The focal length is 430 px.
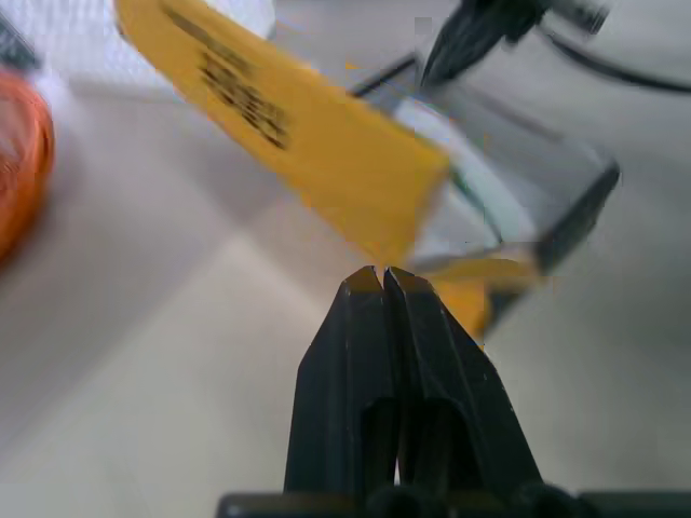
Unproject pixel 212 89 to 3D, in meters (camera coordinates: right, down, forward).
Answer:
(-0.058, -0.076, 0.185)

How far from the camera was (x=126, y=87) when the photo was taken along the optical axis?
346 millimetres

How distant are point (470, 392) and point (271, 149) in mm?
137

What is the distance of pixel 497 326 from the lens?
0.788ft

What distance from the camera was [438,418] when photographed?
0.200ft

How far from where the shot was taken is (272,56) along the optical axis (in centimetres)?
15.0

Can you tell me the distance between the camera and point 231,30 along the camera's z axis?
15.8 centimetres

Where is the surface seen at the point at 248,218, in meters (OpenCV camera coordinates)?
(-0.064, -0.028, 0.285)

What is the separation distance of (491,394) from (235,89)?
156 millimetres

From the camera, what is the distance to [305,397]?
0.207 feet

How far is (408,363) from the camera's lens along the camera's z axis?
6.5 centimetres

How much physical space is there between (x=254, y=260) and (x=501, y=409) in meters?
0.226

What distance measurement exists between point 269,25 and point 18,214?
0.257 meters

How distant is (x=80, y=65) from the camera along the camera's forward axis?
353 mm

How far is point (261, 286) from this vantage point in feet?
0.865

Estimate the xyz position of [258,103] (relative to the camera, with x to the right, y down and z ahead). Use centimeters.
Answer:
(-3.4, -6.2, 16.5)
